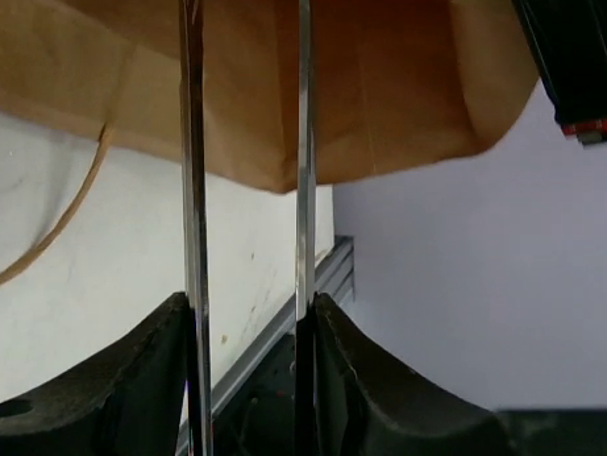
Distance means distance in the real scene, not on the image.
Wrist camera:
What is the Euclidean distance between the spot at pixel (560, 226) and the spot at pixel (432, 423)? About 59.3 cm, straight-line.
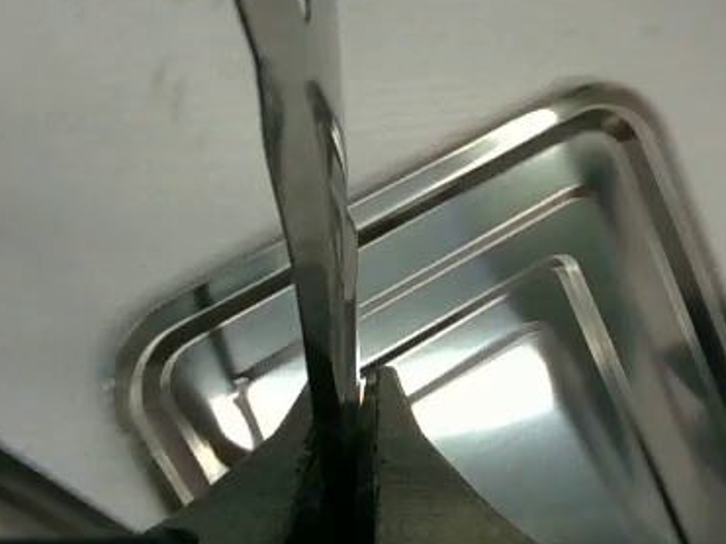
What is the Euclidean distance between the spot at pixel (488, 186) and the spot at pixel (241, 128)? About 10.6 cm, straight-line.
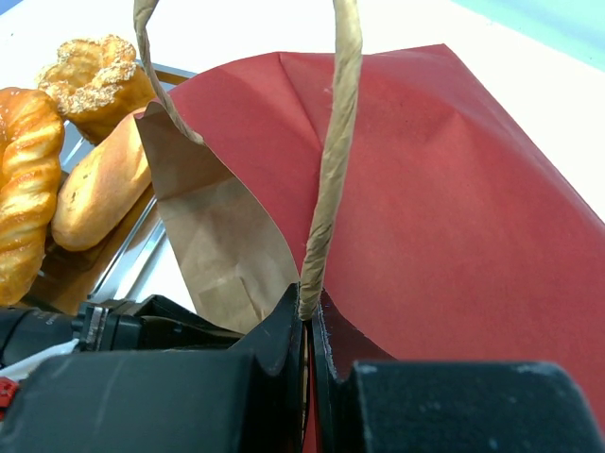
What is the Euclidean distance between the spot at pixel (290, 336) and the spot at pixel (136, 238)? About 37.4 cm, straight-line.
